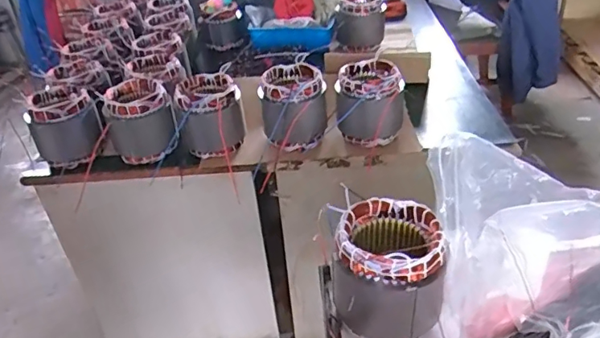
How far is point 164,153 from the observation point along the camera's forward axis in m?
1.294

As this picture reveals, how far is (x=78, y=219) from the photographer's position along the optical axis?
4.654 ft

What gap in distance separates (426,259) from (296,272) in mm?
949

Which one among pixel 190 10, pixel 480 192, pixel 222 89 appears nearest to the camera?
pixel 480 192

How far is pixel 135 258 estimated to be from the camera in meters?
1.517

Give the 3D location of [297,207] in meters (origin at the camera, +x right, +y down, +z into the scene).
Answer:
(-0.008, 0.102, 1.386)

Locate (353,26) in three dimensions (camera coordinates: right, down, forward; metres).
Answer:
(0.181, -0.481, 1.763)

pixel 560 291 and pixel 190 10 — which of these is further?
pixel 190 10

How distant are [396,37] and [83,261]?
1.330 metres

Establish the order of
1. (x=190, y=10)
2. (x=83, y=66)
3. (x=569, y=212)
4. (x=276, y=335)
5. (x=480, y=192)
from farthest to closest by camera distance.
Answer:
(x=190, y=10) → (x=276, y=335) → (x=83, y=66) → (x=480, y=192) → (x=569, y=212)

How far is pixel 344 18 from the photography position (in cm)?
176.2

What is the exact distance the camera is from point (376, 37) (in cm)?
183.0

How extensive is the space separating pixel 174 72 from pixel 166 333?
827 millimetres

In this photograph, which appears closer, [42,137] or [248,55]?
[42,137]

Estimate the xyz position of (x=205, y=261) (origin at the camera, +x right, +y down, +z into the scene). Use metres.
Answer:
(-0.276, 0.269, 1.517)

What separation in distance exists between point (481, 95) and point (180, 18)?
3.326 ft

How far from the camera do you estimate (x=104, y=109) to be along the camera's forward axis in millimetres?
1240

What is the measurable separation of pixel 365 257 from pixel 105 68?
3.658 ft

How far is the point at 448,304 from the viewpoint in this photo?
0.722m

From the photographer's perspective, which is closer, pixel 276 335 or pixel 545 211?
pixel 545 211

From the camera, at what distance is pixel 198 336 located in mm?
1672

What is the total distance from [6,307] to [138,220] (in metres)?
0.899

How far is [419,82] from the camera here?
1.547 m
